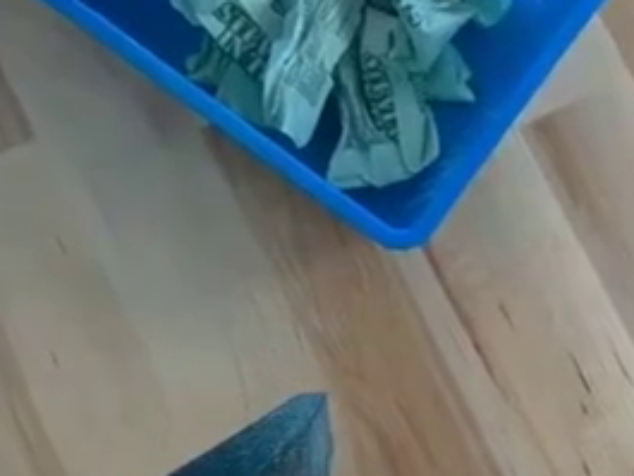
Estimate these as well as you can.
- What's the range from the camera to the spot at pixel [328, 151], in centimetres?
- That's 24.5 cm.
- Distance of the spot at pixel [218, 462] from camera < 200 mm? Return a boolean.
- true
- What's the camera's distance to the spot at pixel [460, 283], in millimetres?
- The spot at pixel [460, 283] sits about 240 mm away.
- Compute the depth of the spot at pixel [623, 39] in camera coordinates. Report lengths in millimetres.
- 251 mm.
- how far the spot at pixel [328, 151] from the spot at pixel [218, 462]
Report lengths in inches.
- Around 6.6 in, point to point.
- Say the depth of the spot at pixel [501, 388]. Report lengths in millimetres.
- 233 mm.
